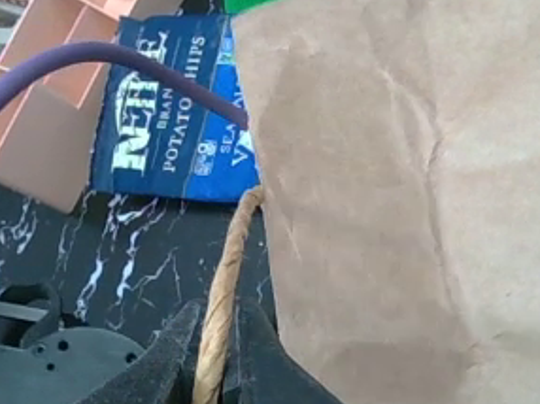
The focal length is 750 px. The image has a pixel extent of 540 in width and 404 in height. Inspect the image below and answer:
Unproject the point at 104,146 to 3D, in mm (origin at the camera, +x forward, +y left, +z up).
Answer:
(588, 131, 44)

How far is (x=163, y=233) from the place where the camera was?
0.555 m

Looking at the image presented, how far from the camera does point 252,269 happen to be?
0.496 meters

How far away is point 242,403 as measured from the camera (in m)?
0.086

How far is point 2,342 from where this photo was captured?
29.1 cm

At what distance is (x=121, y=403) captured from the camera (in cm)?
8.7

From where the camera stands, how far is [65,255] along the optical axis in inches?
23.97

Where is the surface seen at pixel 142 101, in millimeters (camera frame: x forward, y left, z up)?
(575, 99, 77)

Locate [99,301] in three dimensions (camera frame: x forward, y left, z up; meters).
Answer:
(0.566, 0.131, -0.076)

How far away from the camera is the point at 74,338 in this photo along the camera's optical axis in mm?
245

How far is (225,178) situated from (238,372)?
0.423m

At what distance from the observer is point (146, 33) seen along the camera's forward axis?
59.1 cm

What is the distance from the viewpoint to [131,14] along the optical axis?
607 millimetres
